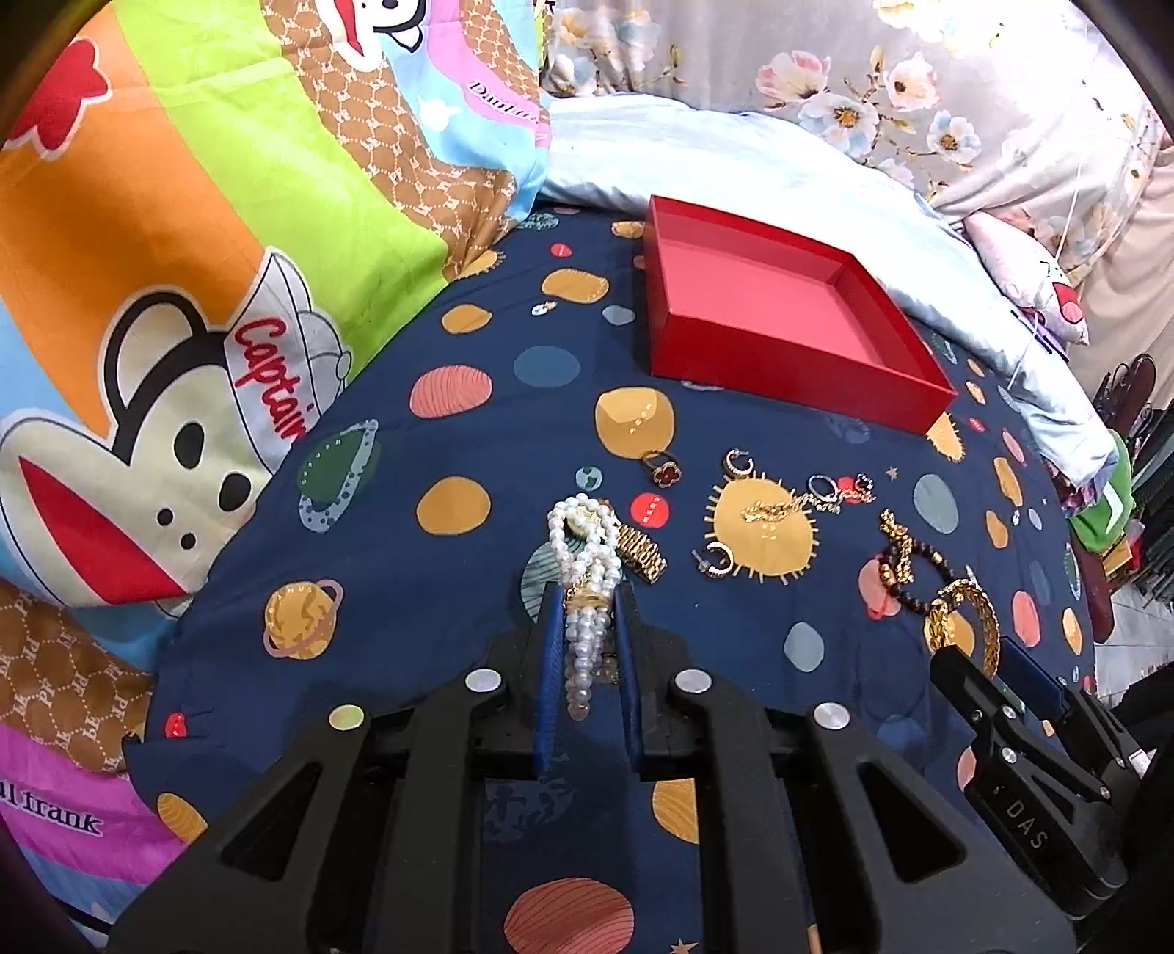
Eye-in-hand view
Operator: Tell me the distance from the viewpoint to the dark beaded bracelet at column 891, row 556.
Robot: about 22.3 cm
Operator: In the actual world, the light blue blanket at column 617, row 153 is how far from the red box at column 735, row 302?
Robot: about 32.3 cm
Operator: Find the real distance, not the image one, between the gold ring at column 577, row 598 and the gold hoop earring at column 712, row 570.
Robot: about 10.7 cm
